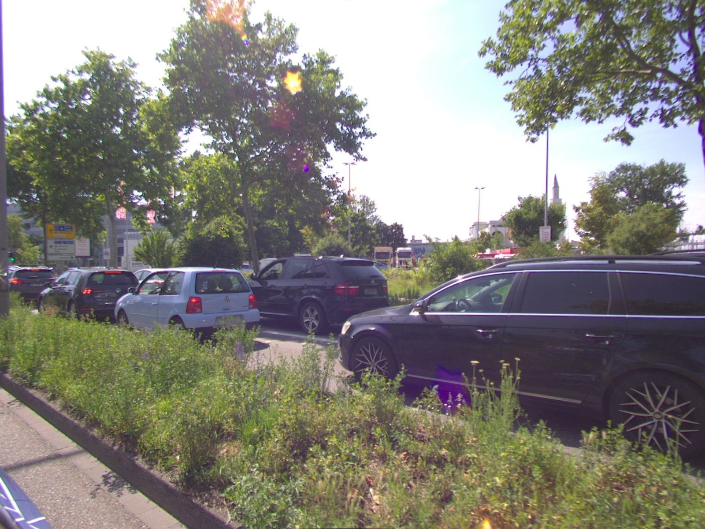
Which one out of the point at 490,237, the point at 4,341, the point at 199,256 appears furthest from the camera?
the point at 490,237

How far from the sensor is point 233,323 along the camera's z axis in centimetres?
798

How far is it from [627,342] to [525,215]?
123 feet

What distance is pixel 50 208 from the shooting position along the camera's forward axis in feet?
131

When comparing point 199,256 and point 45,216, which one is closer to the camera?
point 199,256

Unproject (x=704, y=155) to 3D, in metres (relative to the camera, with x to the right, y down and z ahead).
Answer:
(6.97, -2.09, 8.76)

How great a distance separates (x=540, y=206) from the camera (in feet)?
124

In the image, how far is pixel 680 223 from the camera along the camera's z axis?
595 inches

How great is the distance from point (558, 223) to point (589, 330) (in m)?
38.7

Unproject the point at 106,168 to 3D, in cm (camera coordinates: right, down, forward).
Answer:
(-1418, -536, 2521)

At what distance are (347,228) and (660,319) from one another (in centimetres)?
1646

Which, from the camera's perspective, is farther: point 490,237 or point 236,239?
point 490,237

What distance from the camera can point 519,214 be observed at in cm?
3924

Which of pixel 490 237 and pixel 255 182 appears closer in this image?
pixel 255 182

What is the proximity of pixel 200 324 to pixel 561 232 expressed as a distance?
37.6 m

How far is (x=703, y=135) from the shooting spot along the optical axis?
8.80 meters

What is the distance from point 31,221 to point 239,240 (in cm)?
1811

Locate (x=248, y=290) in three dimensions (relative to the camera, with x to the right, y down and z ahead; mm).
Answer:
(-2036, 490, 8585)

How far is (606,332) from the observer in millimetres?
3473

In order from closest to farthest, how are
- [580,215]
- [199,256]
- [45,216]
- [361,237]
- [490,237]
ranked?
[580,215], [199,256], [45,216], [361,237], [490,237]

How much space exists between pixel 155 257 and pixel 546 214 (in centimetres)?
3452

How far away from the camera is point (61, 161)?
25003 mm

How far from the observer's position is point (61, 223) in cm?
4119
